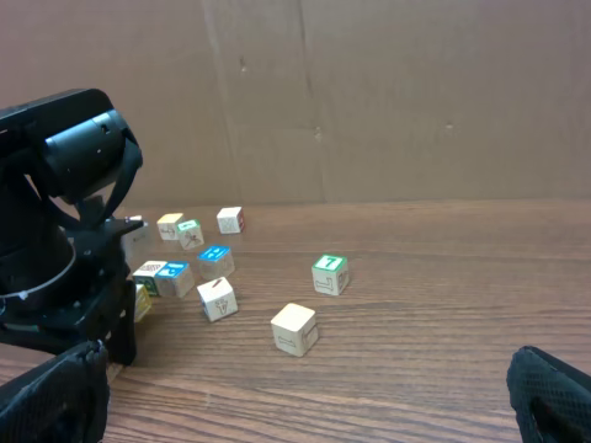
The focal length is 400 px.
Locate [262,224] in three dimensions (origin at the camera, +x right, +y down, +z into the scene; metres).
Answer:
(-0.048, 0.005, 0.611)

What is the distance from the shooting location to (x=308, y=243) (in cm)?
53.6

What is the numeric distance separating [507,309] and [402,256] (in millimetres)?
138

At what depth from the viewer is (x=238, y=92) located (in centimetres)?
61.6

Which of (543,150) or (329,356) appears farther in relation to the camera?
(543,150)

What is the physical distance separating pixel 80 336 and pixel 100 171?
0.381ft

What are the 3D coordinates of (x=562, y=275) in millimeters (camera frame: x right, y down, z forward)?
(275, 55, 394)

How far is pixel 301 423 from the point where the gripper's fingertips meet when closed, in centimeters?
22.8

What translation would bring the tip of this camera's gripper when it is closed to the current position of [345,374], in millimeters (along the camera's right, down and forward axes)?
(36, 91, 231)

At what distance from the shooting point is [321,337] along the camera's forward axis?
1.212 feet

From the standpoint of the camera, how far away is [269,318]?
408mm

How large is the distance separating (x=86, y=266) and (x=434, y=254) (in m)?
0.356

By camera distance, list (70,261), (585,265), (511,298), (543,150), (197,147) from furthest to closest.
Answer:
(197,147) → (543,150) → (585,265) → (511,298) → (70,261)

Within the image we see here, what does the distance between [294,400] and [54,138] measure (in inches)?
9.91

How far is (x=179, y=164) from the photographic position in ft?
2.336

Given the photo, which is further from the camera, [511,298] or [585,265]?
[585,265]

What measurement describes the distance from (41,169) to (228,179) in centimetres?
43.4

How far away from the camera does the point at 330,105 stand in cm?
58.2

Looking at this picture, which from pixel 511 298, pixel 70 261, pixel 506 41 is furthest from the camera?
pixel 506 41

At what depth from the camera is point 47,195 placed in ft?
0.898

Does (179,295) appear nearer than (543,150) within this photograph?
Yes

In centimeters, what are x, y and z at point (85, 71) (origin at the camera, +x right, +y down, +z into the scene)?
(-35.0, -25.1, 68.5)

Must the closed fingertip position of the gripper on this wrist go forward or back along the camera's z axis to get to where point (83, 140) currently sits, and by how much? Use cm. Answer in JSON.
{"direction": "forward", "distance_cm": 17.6}

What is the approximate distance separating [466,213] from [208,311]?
368 mm

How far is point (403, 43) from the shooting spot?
517 millimetres

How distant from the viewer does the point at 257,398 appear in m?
0.319

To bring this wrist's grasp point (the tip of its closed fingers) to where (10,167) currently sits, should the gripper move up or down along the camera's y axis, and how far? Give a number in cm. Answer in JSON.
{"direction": "up", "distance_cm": 6.8}
